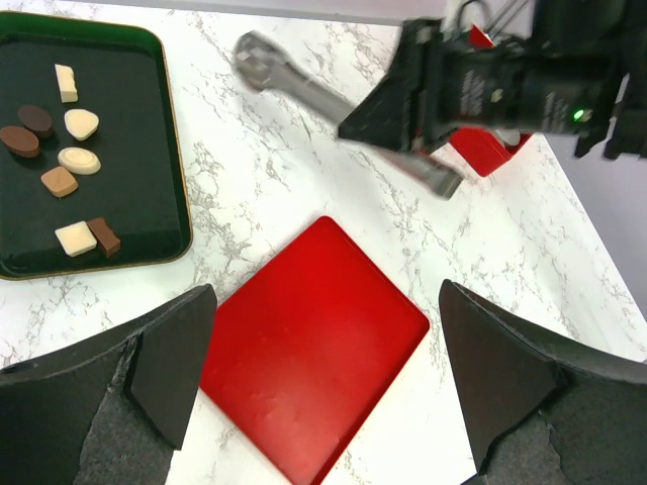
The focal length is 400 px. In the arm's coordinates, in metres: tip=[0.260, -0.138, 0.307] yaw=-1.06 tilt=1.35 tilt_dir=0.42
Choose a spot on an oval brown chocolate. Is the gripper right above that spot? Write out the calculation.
Oval brown chocolate: pixel (36, 120)
Spot straight below the gripper: (222, 381)
Gap right in the image: about -0.220 m
Gap up in the image: about 0.241 m
Image right, in the arm's axes = (cos(yaw), sin(yaw)) = (cos(-1.06), sin(-1.06)) = (0.489, -0.872)
Image up, in the arm's axes = (-sin(yaw), cos(yaw)) = (0.872, 0.489)
Move = gap right * image right + gap up * image up = -0.220 * (0.489, -0.872) + 0.241 * (0.872, 0.489) = (0.103, 0.310) m
Target = tip + move = (0.260, -0.138) + (0.103, 0.310) = (0.363, 0.172) m
Distance to move = sqrt(0.103^2 + 0.310^2) = 0.327 m
Lined up (within 0.02 m)? 0.327 >= 0.02, so no
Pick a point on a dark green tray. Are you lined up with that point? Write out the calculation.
Dark green tray: pixel (137, 191)
Spot straight below the gripper: (222, 381)
Gap right in the image: about -0.116 m
Gap up in the image: about 0.194 m
Image right, in the arm's axes = (cos(yaw), sin(yaw)) = (cos(-1.06), sin(-1.06)) = (0.489, -0.872)
Image up, in the arm's axes = (-sin(yaw), cos(yaw)) = (0.872, 0.489)
Move = gap right * image right + gap up * image up = -0.116 * (0.489, -0.872) + 0.194 * (0.872, 0.489) = (0.112, 0.196) m
Target = tip + move = (0.260, -0.138) + (0.112, 0.196) = (0.372, 0.058) m
Distance to move = sqrt(0.112^2 + 0.196^2) = 0.226 m
Lined up (within 0.02 m)? 0.226 >= 0.02, so no
